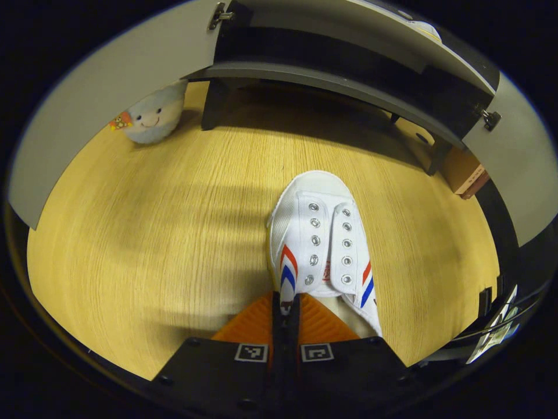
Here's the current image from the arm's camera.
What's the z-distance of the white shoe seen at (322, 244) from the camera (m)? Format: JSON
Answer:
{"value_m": 0.153}
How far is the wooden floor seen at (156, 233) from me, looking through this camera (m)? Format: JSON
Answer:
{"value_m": 0.172}
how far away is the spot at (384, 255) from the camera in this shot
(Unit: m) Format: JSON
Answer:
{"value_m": 0.203}
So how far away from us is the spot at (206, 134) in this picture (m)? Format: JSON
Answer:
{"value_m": 0.274}
